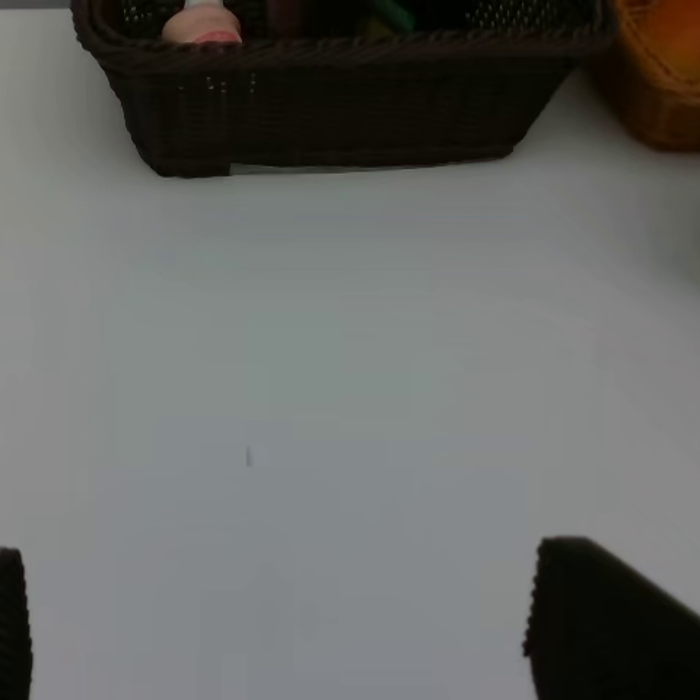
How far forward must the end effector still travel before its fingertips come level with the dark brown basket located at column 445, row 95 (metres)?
0.424 m.

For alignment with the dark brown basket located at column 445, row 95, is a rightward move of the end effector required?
Yes.

